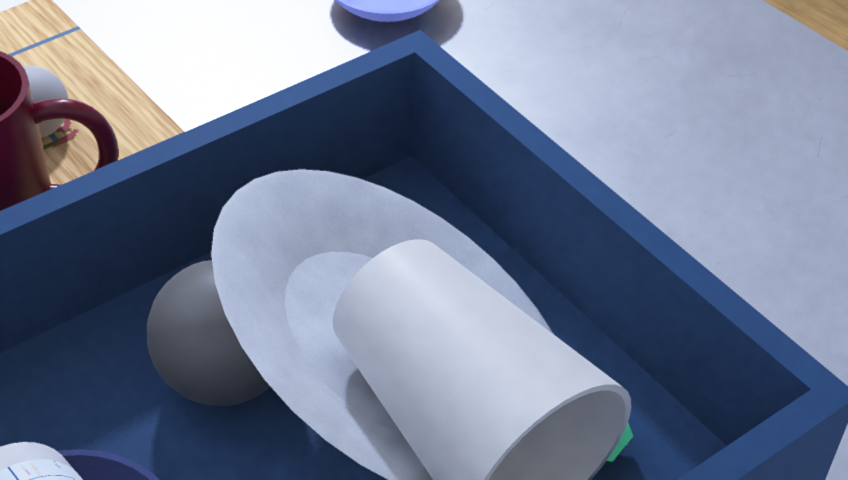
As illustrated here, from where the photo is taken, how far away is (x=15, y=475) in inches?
21.61

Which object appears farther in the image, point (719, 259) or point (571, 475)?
point (719, 259)

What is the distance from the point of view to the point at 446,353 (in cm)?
53.8

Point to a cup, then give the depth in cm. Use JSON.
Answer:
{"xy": [475, 373], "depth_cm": 52.9}

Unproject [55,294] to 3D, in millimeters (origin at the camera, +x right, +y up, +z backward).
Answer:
(-176, -26, -673)

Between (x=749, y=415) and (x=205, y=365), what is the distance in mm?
240

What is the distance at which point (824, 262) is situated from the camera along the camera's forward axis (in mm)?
737

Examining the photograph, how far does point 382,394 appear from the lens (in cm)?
56.2

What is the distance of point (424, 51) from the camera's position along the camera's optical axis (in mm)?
730

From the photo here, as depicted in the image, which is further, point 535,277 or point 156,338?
point 535,277

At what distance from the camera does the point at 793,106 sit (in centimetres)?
82.6

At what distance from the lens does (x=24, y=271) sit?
2.137 feet

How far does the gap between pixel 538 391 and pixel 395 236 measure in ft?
0.606

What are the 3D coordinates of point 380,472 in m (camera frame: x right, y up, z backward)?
(-0.017, -0.090, -0.550)

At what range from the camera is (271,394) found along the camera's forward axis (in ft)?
2.169

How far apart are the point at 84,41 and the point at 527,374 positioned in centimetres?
43.9

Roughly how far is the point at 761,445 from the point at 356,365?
0.166m

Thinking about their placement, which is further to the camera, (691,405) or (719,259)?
(719,259)
